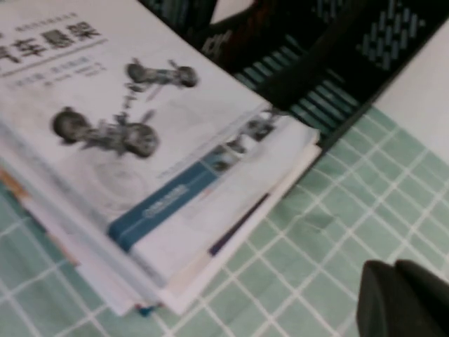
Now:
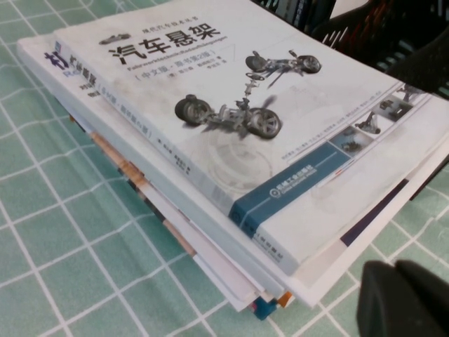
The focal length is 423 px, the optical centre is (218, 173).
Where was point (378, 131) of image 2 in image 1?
[244, 151]
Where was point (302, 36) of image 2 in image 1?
[183, 44]
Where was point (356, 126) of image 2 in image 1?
[226, 144]
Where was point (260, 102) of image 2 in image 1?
[139, 116]
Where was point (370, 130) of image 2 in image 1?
[238, 150]
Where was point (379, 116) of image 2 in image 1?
[246, 136]
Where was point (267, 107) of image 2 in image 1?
[146, 123]
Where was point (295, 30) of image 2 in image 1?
[175, 37]
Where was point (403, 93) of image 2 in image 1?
[268, 114]
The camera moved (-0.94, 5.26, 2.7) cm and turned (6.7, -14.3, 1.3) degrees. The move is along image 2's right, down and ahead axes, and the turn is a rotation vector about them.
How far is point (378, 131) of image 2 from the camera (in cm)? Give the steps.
Match in image 1: (244, 151)
Lens distortion: small
Corrected for the turn = (244, 151) rotated by (-6.7, 14.3, -1.3) degrees = (354, 199)
Parallax in y = 199 - 131 = 68 px
Pixels from centre = 199 - 173 = 26 px
Depth = (focal length · move down - pixels from centre · move ahead) / parallax = (423 · 5.26 - 26 · 2.7) / 68 = (2224.98 - 70.2) / 68 = 2154.78 / 68 = 31.7 cm
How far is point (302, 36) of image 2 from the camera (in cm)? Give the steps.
Match in image 1: (183, 44)
Lens distortion: small
Corrected for the turn = (183, 44) rotated by (-6.7, 14.3, -1.3) degrees = (287, 95)
Parallax in y = 95 - 36 = 59 px
Pixels from centre = 95 - 173 = -78 px
Depth = (focal length · move down - pixels from centre · move ahead) / parallax = (423 · 5.26 - (-78) · 2.7) / 59 = (2224.98 - (-210.6)) / 59 = 2435.58 / 59 = 41.3 cm
